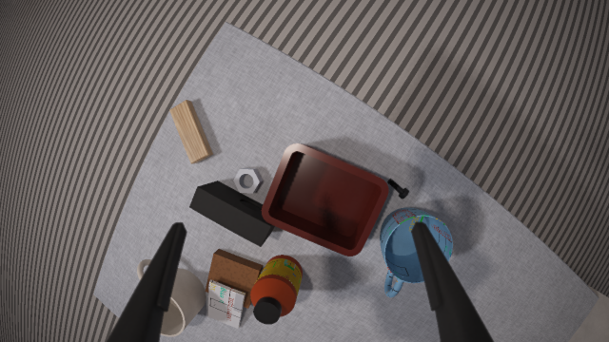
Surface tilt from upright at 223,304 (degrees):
69
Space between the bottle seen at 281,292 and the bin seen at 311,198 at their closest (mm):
53
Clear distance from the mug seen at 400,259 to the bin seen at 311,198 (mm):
17
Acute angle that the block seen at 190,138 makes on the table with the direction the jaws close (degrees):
65
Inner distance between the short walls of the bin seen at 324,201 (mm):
111
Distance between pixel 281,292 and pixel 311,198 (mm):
131
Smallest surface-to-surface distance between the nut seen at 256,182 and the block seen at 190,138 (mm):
48
